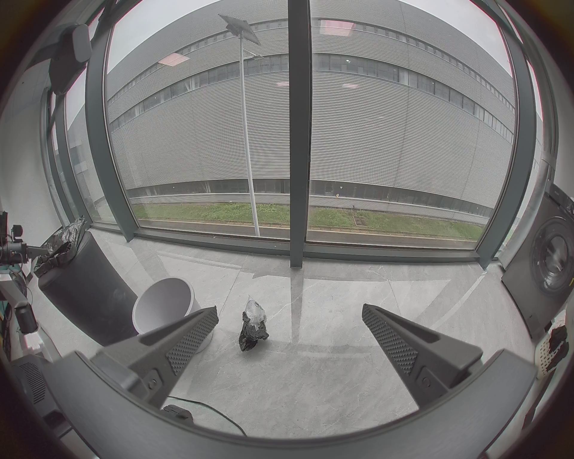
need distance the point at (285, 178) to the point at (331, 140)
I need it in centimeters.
Somewhere around 27.0 cm.
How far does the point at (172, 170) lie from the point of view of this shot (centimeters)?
It's roughly 74.5 cm from the lens.
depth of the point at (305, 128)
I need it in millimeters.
Maybe 463 mm.
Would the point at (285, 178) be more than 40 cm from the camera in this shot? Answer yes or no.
Yes
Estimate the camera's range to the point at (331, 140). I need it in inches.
Looks like 22.8 in.
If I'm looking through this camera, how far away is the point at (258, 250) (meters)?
That's 0.892 m.
